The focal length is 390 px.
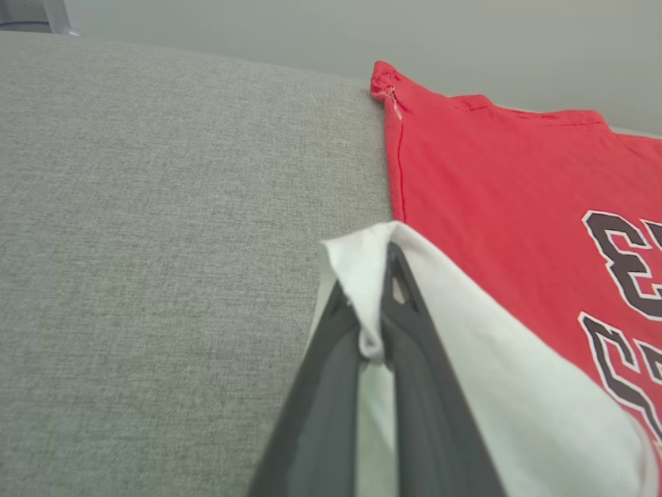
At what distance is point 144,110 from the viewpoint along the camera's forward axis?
0.798ft

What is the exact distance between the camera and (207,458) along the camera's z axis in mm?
132

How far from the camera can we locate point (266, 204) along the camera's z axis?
0.204 metres

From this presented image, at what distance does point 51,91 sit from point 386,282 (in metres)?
0.268

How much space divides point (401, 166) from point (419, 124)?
6.3 cm

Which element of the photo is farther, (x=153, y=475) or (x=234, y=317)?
(x=234, y=317)

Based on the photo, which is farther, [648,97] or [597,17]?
[648,97]

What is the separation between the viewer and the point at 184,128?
0.237 metres

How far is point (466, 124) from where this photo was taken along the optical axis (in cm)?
29.6

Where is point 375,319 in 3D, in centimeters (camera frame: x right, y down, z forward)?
(0.9, 1.4, 7.7)

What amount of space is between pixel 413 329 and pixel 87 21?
2.158ft

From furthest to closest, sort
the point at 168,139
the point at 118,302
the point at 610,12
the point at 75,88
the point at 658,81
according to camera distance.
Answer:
the point at 658,81, the point at 610,12, the point at 75,88, the point at 168,139, the point at 118,302

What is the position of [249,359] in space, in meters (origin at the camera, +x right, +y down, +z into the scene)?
(-0.031, 0.042, 0.153)

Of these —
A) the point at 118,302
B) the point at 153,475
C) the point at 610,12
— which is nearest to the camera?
the point at 153,475

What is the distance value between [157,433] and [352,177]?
6.19 inches

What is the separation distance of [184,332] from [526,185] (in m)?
0.224

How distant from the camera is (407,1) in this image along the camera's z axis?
0.482 meters

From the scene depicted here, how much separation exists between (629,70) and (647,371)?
567 millimetres

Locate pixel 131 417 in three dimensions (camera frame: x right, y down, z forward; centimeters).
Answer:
(-6.7, 5.7, 13.6)

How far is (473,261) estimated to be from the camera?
19.5 centimetres

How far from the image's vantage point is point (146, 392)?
141 mm

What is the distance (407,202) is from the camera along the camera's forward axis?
216 mm

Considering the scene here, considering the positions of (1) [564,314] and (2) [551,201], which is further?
(2) [551,201]
